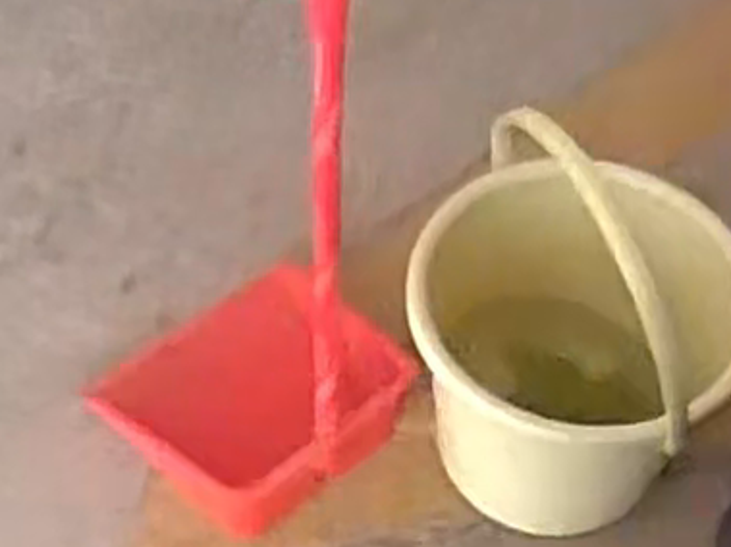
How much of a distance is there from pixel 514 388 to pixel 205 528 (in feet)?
1.132

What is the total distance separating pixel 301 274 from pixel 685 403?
19.71 inches

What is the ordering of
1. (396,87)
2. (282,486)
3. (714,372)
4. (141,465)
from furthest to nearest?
1. (396,87)
2. (141,465)
3. (282,486)
4. (714,372)

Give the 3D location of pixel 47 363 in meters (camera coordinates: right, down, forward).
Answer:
(-0.347, 0.098, 1.469)

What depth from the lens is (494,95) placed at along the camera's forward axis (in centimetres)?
173.3

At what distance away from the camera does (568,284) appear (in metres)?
1.350

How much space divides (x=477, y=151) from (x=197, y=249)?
39.1 centimetres

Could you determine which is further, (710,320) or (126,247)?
(126,247)

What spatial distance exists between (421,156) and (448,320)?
41.7 centimetres

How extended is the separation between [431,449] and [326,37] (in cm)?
62.3

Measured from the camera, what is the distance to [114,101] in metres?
1.698

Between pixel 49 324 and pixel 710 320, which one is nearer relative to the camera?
pixel 710 320

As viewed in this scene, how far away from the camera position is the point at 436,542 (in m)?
1.357

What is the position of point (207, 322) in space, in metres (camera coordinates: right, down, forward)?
(-0.170, 0.053, 1.451)

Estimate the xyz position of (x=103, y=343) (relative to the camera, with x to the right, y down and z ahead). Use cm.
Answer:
(-29.0, 7.8, 149.4)

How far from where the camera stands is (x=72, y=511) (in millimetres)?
1397

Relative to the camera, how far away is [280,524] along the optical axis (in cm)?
136.3

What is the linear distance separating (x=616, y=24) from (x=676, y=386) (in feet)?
3.121

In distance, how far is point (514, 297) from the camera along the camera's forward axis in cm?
133.6

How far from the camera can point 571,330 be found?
1369 millimetres

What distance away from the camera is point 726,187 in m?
1.871

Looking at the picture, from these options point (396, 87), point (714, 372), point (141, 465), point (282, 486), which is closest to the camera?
point (714, 372)
